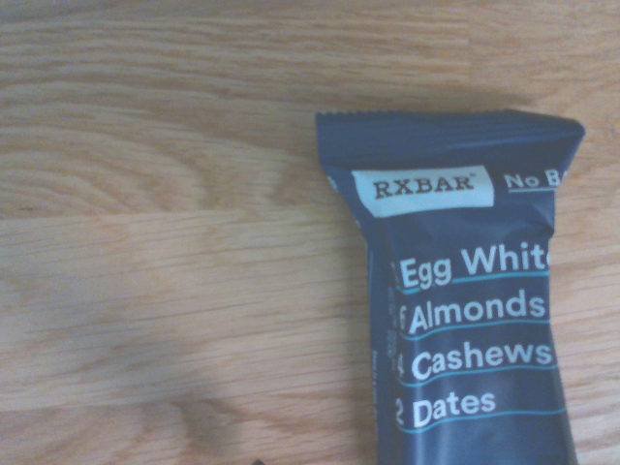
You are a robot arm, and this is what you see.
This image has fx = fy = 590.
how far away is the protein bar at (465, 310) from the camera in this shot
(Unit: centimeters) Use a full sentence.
Seen from the camera, the protein bar at (465, 310) lies at a depth of 14.1 cm.
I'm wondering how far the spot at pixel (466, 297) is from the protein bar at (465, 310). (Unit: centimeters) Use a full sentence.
The 3D distance between the protein bar at (465, 310) and the spot at pixel (466, 297) comes to 0.3 cm.
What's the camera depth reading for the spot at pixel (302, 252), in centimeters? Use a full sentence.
The spot at pixel (302, 252) has a depth from the camera of 16.0 cm.
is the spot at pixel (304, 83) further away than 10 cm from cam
yes
